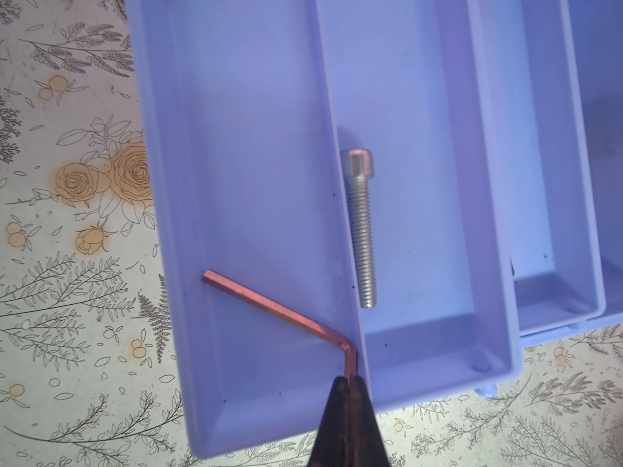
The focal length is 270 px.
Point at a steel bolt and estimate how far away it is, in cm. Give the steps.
Position in the image: (361, 227)
Endpoints: (355, 149), (373, 306)
Span in the image = √((373 - 355)² + (306 - 149)²) = 158 px
Physical span ≈ 6.0 cm
Depth = focal length · physical span / span in the image = 270 · 6.0 / 158 = 10.3 cm
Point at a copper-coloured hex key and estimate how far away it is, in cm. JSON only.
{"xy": [274, 308], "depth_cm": 10.9}
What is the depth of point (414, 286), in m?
0.122
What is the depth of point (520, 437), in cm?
25.5
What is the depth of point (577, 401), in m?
0.266
